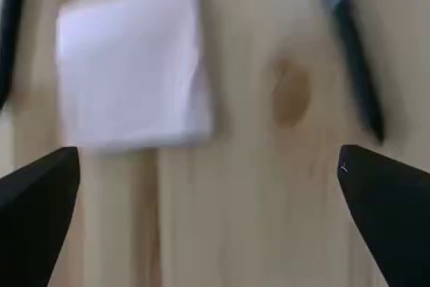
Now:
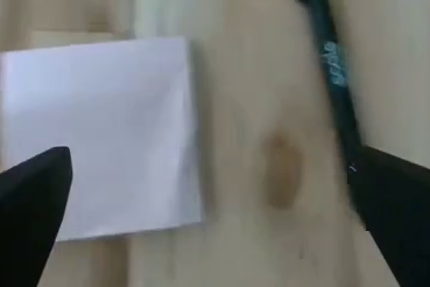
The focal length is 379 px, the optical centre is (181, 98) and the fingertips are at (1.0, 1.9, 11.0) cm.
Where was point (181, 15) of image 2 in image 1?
out of view
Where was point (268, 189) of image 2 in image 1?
[276, 106]
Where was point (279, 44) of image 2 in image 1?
out of view
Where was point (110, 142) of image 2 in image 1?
[135, 74]
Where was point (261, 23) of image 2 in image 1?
out of view
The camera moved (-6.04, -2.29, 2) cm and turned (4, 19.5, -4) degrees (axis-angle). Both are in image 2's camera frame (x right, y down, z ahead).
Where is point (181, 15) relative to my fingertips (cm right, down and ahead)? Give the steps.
In image 1: out of view, so can't triangulate
Estimated depth ≈ 16.1 cm
Right of the camera = (x - centre x) · depth / focal length = (181 - 181) · 16.1 / 379 = 0.0 cm
Down from the camera = (y - centre y) · depth / focal length = (15 - 98) · 16.1 / 379 = -3.5 cm
Offset = (right, down, depth) - fingertips = (0.0, -3.5, 16.1) - (1.0, 1.9, 11.0) = (-1.0, -5.4, 5.1) cm
Is that point where the fingertips would close? no
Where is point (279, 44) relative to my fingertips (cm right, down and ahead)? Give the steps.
In image 1: out of view, so can't triangulate
Estimated depth ≈ 16.3 cm
Right of the camera = (x - centre x) · depth / focal length = (279 - 181) · 16.3 / 379 = 4.2 cm
Down from the camera = (y - centre y) · depth / focal length = (44 - 98) · 16.3 / 379 = -2.3 cm
Offset = (right, down, depth) - fingertips = (4.2, -2.3, 16.3) - (1.0, 1.9, 11.0) = (3.2, -4.2, 5.3) cm
Is that point where the fingertips would close? no
